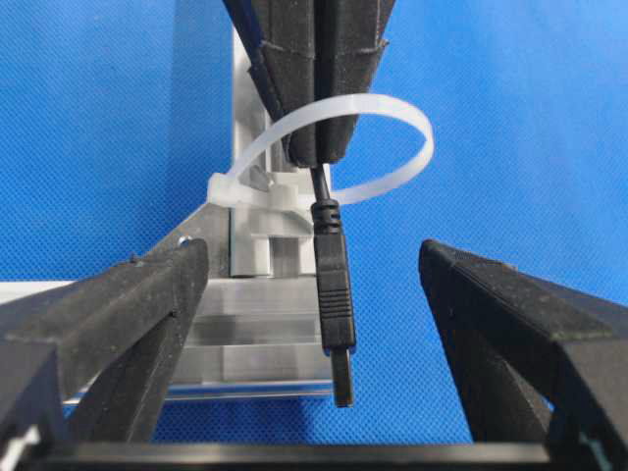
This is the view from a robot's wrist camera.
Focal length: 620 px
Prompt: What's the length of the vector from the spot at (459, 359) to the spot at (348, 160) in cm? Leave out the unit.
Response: 10.3

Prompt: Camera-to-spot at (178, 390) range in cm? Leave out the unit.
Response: 15.8

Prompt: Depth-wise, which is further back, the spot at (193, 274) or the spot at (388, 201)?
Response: spot at (388, 201)

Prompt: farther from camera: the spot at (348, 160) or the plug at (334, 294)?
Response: spot at (348, 160)

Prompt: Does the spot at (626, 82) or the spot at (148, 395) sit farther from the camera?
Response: spot at (626, 82)

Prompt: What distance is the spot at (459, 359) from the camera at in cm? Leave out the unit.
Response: 13.1

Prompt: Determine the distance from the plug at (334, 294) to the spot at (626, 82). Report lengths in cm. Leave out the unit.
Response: 17.8

